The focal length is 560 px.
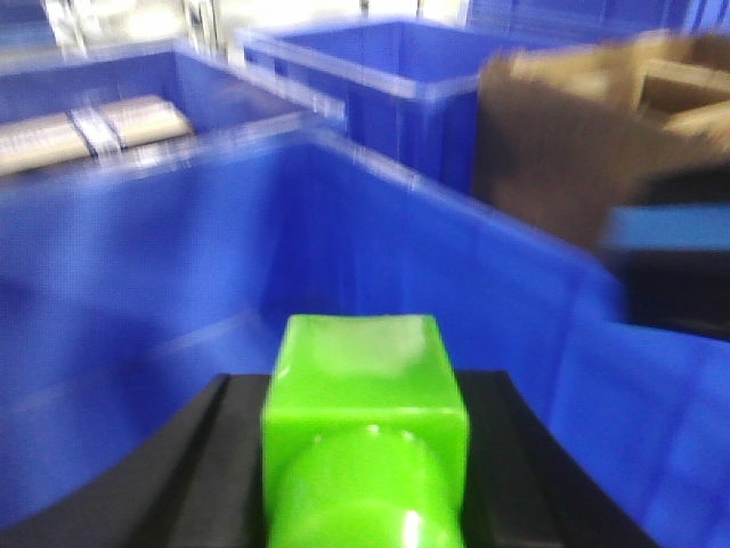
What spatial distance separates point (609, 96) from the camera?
0.585 metres

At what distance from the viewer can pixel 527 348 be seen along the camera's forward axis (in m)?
0.317

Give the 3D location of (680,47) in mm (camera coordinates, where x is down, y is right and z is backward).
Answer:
(-242, 394, -677)

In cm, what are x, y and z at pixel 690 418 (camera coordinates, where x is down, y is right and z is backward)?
(7.3, 14.6, -24.4)

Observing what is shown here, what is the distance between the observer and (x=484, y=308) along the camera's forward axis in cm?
33.9

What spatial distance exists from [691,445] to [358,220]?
27.4cm

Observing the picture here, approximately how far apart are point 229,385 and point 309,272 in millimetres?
417

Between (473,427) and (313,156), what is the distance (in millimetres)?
398

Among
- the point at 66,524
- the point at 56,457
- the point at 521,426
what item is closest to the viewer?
the point at 66,524

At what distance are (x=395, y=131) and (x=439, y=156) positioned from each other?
0.053 metres

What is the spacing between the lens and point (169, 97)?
2.721 feet

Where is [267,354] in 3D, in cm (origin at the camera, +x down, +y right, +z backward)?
(9.0, -7.2, -48.1)

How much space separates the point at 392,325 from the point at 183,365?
0.395m

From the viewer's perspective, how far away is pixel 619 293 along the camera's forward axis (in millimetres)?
153

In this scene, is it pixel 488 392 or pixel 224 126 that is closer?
pixel 488 392

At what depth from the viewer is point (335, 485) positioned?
3.08 inches

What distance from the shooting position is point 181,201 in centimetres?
43.1

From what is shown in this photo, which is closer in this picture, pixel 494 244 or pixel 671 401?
pixel 671 401

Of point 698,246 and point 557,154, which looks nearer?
point 698,246

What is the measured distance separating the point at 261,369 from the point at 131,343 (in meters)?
0.107

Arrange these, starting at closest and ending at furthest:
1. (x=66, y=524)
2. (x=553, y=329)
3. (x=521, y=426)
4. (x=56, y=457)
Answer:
(x=66, y=524) → (x=521, y=426) → (x=553, y=329) → (x=56, y=457)

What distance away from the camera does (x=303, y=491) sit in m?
0.079

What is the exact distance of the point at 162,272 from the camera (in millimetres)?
441
